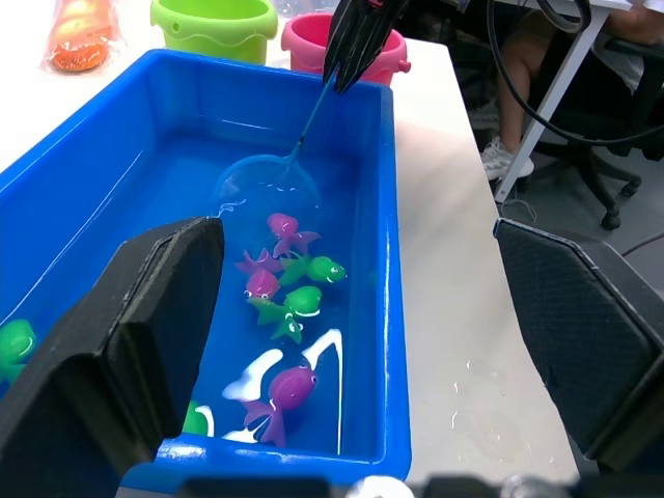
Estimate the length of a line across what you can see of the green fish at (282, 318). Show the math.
True span ≈ 3.4 cm
Opposite edges: (258, 324), (318, 311)
Apparent span = √((318 - 258)² + (324 - 311)²) = 61 px
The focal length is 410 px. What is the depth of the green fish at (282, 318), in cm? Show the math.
Depth = focal length · true span / apparent span = 410 · 3.4 / 61 = 22.9 cm
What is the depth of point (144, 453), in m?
0.07
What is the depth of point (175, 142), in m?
0.35
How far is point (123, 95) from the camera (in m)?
0.27
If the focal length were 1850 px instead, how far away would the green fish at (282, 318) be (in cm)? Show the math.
Depth = focal length · true span / apparent span = 1850 · 3.4 / 61 = 103.1 cm
